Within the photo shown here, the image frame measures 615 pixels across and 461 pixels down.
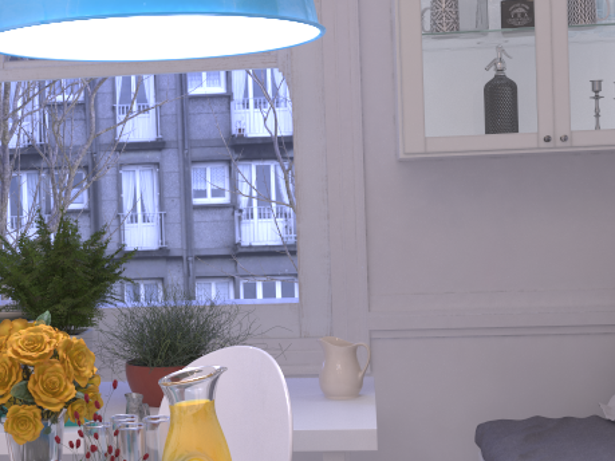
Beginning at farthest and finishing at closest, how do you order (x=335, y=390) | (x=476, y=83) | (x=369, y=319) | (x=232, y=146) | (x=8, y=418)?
(x=232, y=146) > (x=369, y=319) > (x=476, y=83) > (x=335, y=390) > (x=8, y=418)

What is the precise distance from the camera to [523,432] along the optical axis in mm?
3197

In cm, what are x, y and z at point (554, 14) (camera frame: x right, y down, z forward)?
(66, -58, 323)

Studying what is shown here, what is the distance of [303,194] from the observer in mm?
3715

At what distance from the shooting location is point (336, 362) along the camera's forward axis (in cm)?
305

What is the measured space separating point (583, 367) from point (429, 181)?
727mm

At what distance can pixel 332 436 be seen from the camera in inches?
106

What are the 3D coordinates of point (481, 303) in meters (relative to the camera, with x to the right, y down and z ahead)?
(0.53, 0.22, 3.66)

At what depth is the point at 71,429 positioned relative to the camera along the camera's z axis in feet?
9.01

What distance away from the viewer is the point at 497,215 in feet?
12.0

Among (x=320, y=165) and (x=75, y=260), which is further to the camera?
(x=320, y=165)

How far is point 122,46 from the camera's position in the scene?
2185 mm

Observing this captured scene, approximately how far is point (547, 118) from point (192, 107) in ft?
13.3

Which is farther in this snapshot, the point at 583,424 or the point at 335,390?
the point at 583,424

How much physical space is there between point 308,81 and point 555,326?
1056 millimetres

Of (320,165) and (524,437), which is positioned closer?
(524,437)

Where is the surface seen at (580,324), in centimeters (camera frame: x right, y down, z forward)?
(81, 28, 363)

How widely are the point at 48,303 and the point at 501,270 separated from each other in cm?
139

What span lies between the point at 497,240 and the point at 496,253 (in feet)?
0.13

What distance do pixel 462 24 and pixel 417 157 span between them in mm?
376

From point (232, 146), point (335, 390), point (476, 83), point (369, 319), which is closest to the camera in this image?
point (335, 390)

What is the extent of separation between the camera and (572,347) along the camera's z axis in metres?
3.66

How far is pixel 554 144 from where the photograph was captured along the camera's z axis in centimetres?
325
